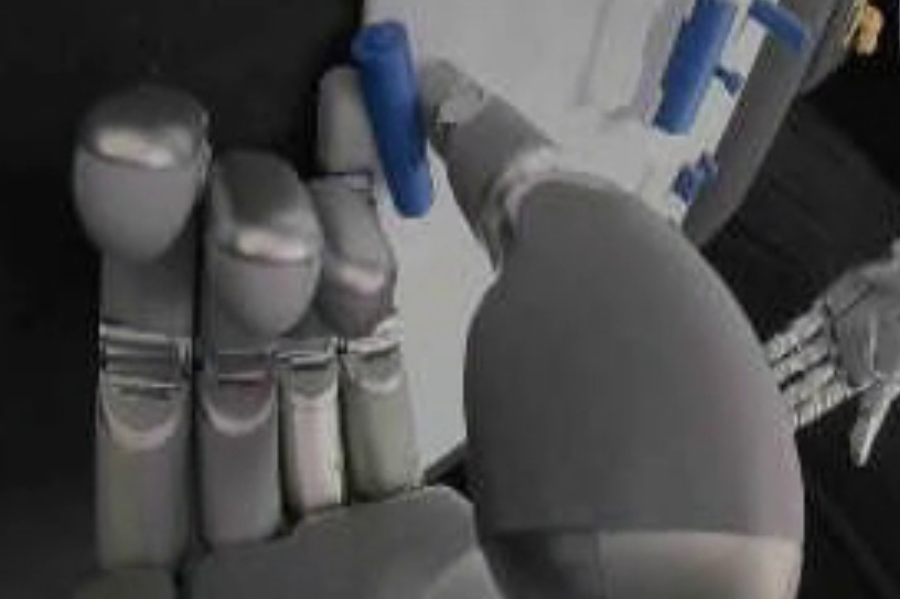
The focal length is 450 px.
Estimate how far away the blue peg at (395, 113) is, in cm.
12.4
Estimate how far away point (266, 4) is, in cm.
10.6
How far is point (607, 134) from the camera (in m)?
0.222
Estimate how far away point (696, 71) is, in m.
0.178
